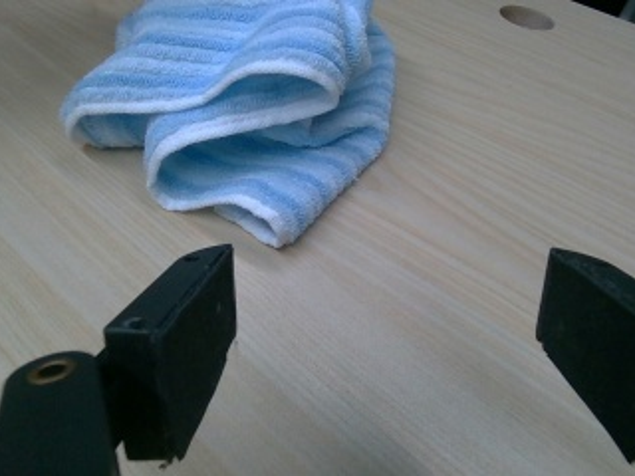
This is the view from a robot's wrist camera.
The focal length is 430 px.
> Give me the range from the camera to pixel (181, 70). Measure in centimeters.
18.8 centimeters.
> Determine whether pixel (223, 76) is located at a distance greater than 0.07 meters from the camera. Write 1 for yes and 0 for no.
1
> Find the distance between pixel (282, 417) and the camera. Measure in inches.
5.6 inches.
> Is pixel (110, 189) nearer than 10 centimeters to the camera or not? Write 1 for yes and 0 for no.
0
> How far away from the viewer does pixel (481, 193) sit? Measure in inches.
8.7 inches.
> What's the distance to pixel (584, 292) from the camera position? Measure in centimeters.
8.0 centimeters.
